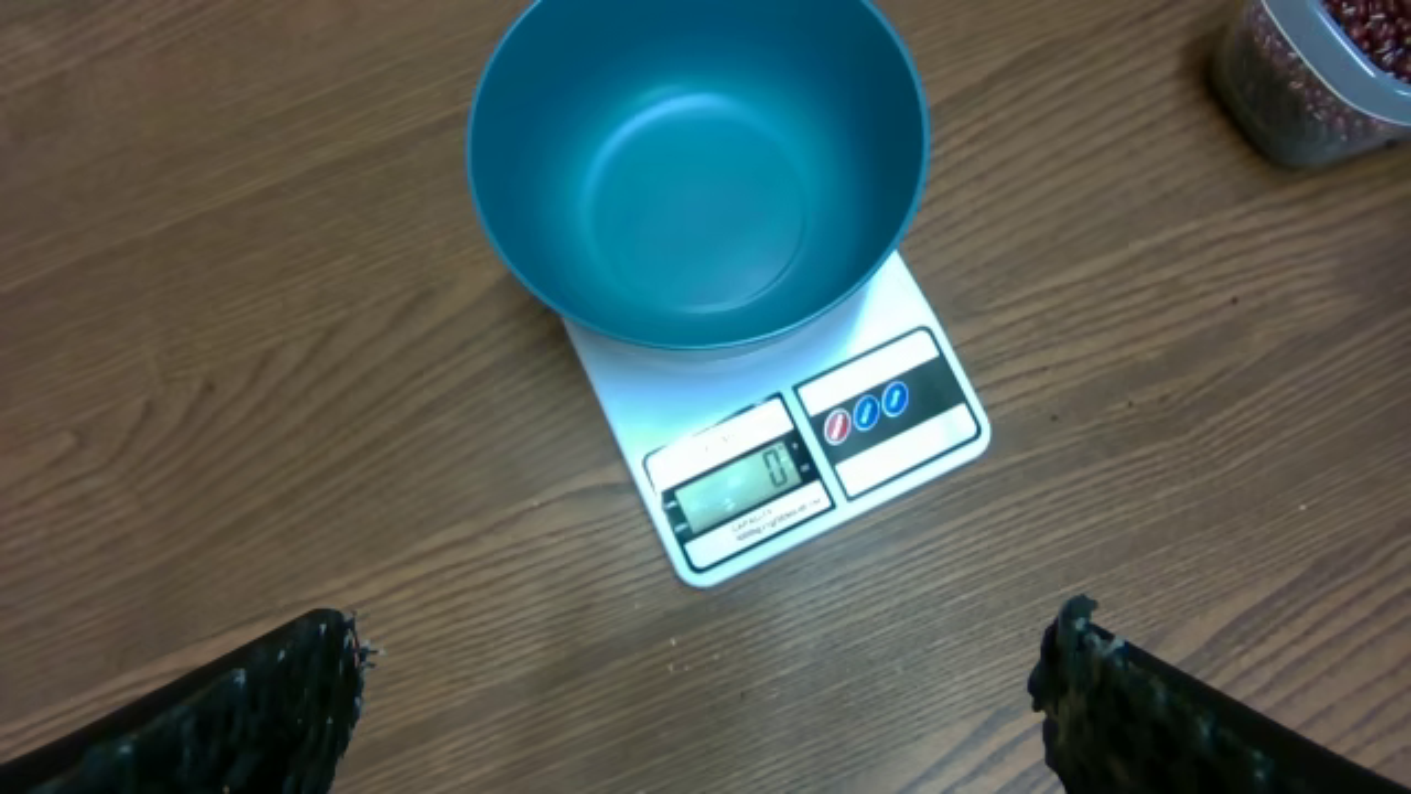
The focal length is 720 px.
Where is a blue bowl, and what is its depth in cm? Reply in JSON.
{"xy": [697, 151], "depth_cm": 32.4}
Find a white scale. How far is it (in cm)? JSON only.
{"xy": [781, 433], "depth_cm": 31.3}
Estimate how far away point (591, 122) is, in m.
0.31
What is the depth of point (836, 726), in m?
0.30
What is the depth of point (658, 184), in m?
0.32
